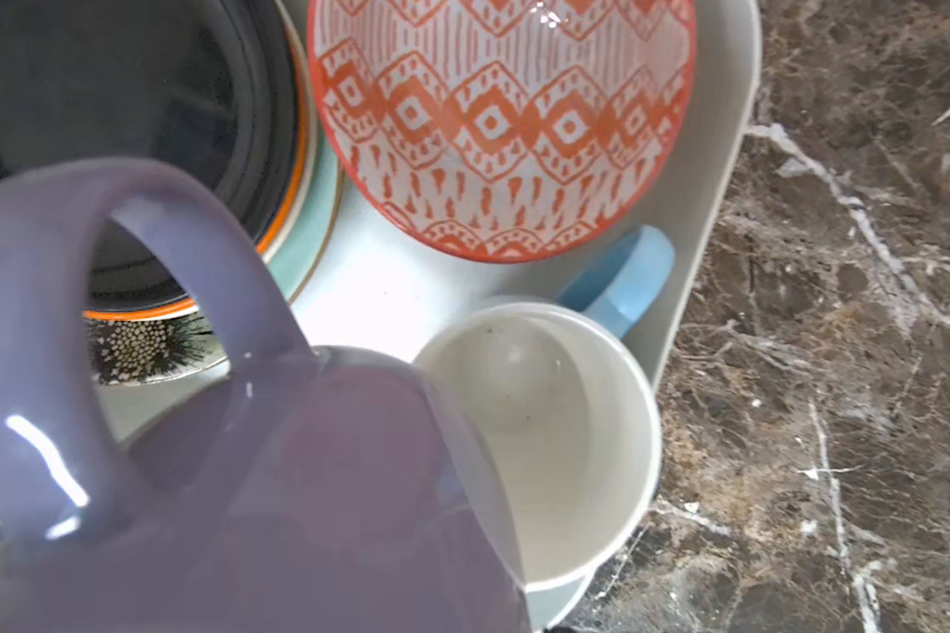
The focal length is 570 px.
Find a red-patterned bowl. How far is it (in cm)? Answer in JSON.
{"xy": [501, 13], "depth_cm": 21.0}
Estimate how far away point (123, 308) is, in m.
0.219
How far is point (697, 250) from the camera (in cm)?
18.9
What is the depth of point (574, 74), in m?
0.214
